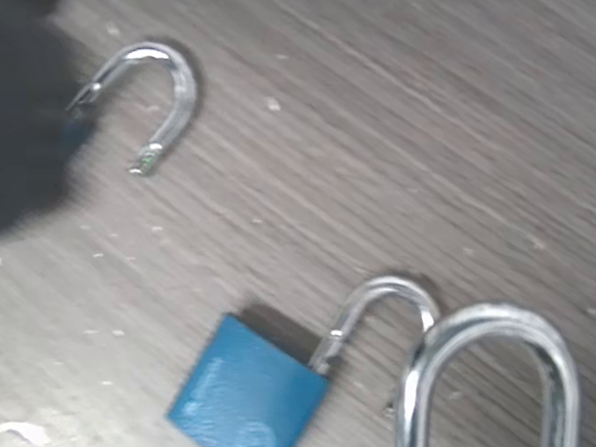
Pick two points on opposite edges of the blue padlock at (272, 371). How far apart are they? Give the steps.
Actual span ≈ 3.7 cm
Opposite edges: (222, 320), (314, 414)
Span in the image = √((314 - 222)² + (414 - 320)²) = 132 px
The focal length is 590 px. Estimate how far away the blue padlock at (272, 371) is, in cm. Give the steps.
Distance = focal length · actual span / span in the image = 590 · 3.7 / 132 = 16.5 cm
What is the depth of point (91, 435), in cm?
19.0
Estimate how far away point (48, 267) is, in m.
0.196
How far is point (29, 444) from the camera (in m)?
0.192
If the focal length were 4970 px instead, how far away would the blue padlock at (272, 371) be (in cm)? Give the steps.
Distance = focal length · actual span / span in the image = 4970 · 3.7 / 132 = 139.3 cm
